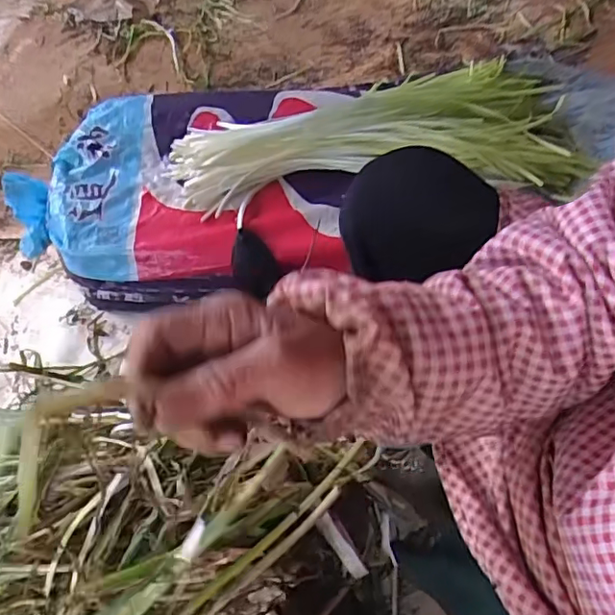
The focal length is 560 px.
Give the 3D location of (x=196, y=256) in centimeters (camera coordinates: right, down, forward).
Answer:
(-14.2, -6.6, 72.2)

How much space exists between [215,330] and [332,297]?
59mm

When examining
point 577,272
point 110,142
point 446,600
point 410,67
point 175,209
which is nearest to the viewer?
point 577,272

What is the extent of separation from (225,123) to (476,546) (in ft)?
2.176

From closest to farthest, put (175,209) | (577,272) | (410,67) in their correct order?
(577,272), (175,209), (410,67)

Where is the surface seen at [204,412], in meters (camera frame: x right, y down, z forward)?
(-0.044, 0.045, 0.241)

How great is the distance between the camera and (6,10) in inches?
53.69

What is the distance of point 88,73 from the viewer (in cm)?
123.6

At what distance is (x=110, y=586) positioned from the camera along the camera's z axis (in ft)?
1.144

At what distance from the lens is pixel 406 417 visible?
0.958 feet

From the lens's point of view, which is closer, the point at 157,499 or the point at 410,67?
the point at 157,499

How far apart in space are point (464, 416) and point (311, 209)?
483 mm

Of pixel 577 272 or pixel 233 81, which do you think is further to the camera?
pixel 233 81

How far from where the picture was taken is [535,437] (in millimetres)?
414

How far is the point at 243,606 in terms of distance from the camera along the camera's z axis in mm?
406

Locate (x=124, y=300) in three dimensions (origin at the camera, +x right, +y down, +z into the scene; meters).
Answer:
(-0.261, -0.010, 0.804)

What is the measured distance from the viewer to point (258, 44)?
1294 millimetres

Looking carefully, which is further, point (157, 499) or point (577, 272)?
point (157, 499)

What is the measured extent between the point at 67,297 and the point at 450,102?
659 millimetres

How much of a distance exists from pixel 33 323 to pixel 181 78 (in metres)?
0.653

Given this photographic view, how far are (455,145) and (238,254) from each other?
33.5 cm

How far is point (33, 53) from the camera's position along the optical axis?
4.210 feet

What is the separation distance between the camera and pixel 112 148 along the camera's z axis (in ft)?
2.745
